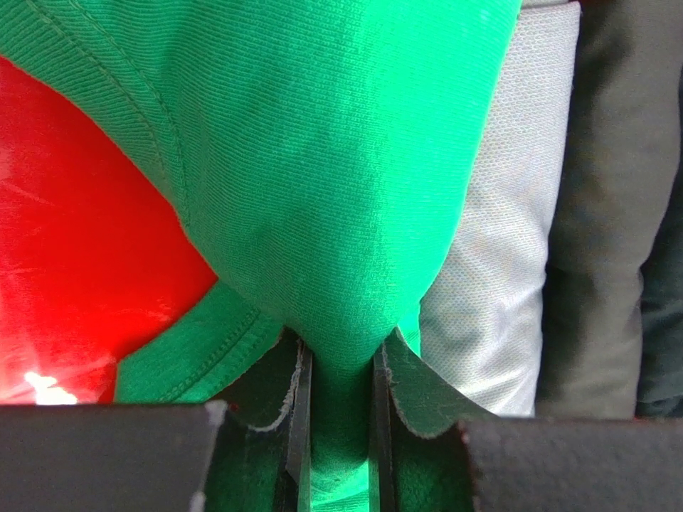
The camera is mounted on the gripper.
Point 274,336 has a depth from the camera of 0.131 metres.
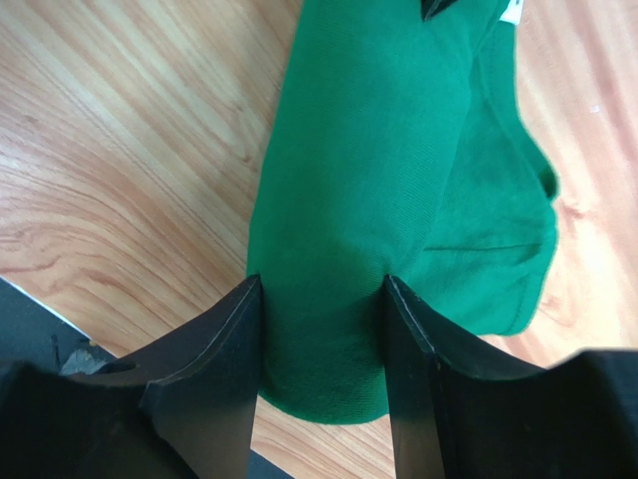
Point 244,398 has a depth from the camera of 0.115 metres.
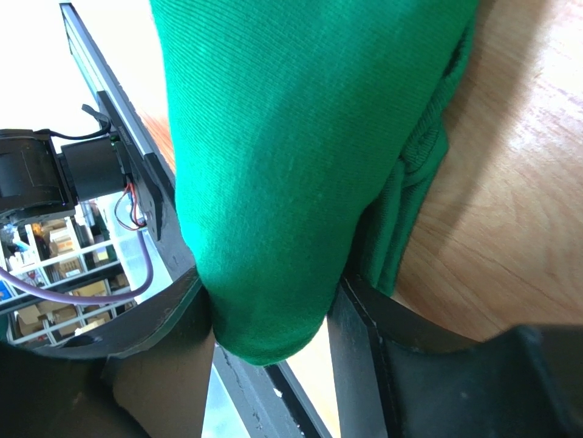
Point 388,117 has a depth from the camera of 0.089 metres.
